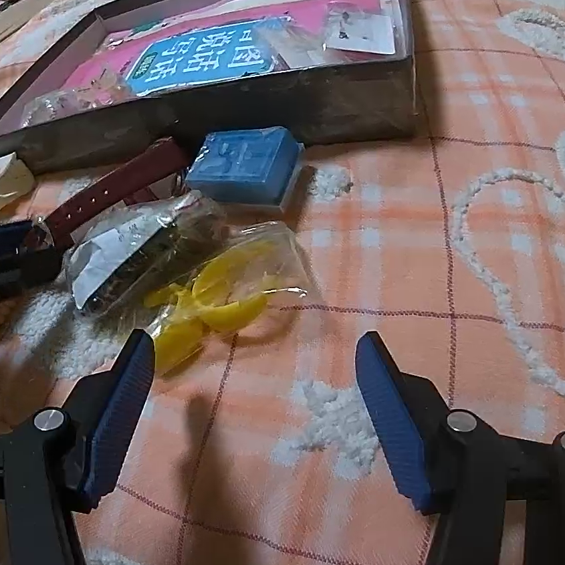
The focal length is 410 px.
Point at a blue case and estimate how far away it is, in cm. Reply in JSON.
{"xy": [246, 166], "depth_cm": 16.0}
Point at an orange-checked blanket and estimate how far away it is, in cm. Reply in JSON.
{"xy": [559, 266], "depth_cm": 11.5}
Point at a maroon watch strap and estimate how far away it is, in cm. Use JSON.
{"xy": [104, 198], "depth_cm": 17.3}
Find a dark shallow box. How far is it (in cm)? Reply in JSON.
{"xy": [325, 106], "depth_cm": 16.4}
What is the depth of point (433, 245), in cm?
13.8
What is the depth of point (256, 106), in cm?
17.1
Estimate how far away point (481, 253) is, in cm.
12.9
